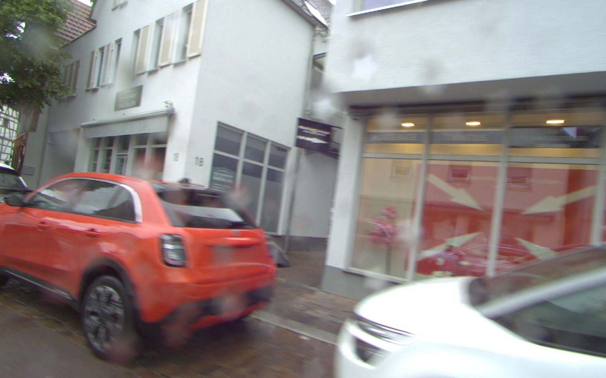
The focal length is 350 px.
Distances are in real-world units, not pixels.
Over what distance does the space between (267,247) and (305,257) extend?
21.4 ft

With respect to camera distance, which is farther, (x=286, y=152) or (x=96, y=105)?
(x=96, y=105)

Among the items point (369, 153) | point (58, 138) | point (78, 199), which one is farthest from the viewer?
point (58, 138)

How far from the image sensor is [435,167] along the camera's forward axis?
6.54m

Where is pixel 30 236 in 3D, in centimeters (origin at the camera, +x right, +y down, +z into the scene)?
(-283, 48, 374)

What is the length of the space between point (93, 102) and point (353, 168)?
10898mm

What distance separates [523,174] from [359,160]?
2.72 meters

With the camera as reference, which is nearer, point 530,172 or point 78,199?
point 78,199

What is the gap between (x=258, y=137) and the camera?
10138mm

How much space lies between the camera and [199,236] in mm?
3080

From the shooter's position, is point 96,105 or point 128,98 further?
point 96,105

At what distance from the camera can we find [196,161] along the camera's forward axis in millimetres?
8628

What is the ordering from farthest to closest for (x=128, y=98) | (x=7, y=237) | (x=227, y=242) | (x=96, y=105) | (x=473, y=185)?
(x=96, y=105)
(x=128, y=98)
(x=473, y=185)
(x=7, y=237)
(x=227, y=242)

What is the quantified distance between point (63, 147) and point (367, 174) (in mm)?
15443

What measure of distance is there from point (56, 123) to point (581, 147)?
59.0 ft

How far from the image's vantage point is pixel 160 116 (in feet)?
29.6

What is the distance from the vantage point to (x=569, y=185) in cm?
537

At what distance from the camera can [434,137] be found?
5.72 meters

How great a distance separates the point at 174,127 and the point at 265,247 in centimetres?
623

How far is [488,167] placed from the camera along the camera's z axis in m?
6.03

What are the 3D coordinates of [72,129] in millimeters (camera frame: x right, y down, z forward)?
(-8904, -2210, 14020)

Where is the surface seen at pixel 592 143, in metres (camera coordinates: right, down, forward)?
(3.84, -0.58, 4.56)

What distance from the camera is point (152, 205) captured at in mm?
3140
